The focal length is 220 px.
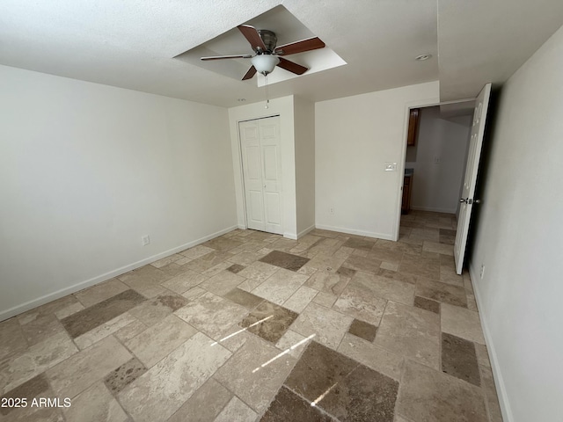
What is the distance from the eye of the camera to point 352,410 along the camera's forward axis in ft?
4.06

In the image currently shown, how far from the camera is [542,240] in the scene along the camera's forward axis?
42.7 inches

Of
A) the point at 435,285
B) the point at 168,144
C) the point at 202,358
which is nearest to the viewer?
the point at 202,358

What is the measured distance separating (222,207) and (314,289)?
2453mm

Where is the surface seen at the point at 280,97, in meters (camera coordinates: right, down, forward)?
(-0.02, -1.72, 3.35)

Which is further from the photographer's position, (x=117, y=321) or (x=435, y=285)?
(x=435, y=285)

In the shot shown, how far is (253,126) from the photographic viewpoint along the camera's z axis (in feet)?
12.6

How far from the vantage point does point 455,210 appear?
16.2ft

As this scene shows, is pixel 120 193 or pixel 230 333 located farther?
pixel 120 193

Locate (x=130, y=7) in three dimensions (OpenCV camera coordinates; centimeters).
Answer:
(-90, -121, 131)

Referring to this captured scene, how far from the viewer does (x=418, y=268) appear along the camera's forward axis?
2711mm

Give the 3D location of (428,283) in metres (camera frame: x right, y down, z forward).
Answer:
(1.60, 0.79, 2.40)

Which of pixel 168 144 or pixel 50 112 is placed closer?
pixel 50 112

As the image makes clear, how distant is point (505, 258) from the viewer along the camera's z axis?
1529mm

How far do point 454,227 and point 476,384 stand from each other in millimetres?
3531

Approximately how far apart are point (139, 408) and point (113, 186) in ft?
7.67

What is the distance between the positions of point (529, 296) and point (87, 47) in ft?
10.9

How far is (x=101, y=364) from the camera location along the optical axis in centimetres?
158

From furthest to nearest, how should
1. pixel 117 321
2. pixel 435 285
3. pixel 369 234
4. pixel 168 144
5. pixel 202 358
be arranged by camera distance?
pixel 369 234, pixel 168 144, pixel 435 285, pixel 117 321, pixel 202 358

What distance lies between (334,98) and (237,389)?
12.3 feet

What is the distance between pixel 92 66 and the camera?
6.70ft

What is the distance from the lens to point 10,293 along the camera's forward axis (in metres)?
2.10

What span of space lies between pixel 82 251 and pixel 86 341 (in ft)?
3.79
